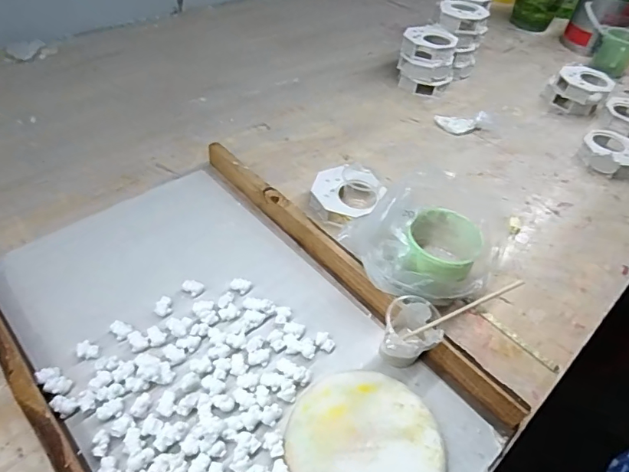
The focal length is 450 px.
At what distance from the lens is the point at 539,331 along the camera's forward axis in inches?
23.95

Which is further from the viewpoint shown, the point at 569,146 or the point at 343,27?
the point at 343,27

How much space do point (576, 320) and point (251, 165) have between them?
564 millimetres

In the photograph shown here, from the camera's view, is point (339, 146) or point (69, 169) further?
point (339, 146)

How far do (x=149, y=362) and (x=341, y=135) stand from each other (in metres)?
0.56

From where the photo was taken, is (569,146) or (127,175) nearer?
(127,175)

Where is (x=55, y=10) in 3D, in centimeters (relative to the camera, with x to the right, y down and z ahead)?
(-61.0, -53.2, 105.2)

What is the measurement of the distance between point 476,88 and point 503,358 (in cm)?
71.3

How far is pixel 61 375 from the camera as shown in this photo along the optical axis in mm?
487

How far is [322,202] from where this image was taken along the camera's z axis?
70.2cm

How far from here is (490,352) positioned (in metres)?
0.58

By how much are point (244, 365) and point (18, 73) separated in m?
0.80

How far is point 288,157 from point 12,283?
470 millimetres

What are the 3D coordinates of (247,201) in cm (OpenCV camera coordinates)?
(-10.6, -5.6, 71.0)

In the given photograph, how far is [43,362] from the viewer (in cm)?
50.9

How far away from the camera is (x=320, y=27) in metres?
1.23

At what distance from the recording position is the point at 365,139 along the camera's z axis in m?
0.88

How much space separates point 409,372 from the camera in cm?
53.9

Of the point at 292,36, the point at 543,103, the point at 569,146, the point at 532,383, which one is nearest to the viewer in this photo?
the point at 532,383

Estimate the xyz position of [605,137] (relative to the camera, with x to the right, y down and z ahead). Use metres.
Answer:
(0.600, -0.203, 0.920)

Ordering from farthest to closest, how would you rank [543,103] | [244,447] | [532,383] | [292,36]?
[292,36] > [543,103] > [532,383] > [244,447]

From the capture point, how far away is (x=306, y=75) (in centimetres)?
103.7

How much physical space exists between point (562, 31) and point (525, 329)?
45.05 inches
